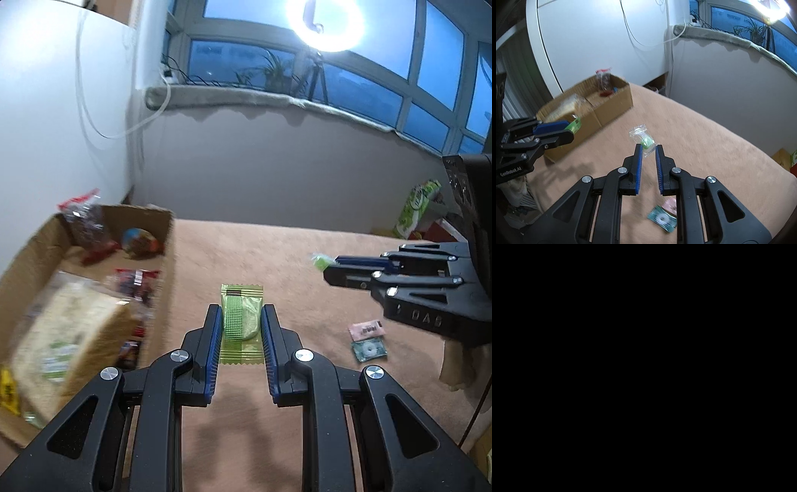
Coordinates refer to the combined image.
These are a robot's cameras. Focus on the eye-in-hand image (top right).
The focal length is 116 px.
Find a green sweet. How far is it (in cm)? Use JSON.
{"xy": [643, 139], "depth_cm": 12.8}
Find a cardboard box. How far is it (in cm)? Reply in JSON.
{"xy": [612, 105], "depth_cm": 24.1}
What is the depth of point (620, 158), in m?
0.20
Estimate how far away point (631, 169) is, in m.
0.08
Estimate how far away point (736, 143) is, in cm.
18.8
